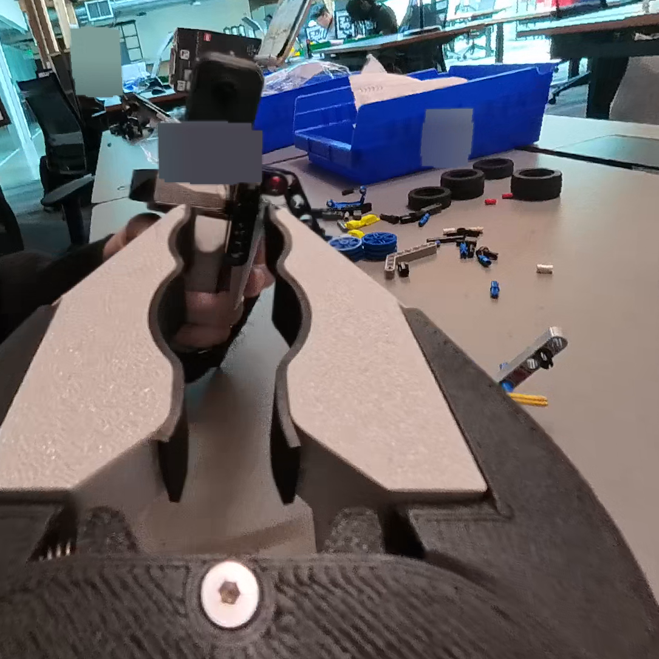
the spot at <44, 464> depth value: 63 mm
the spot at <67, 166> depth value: 2919 mm
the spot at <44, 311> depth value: 84 mm
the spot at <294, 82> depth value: 887 mm
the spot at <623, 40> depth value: 1868 mm
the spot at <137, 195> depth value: 230 mm
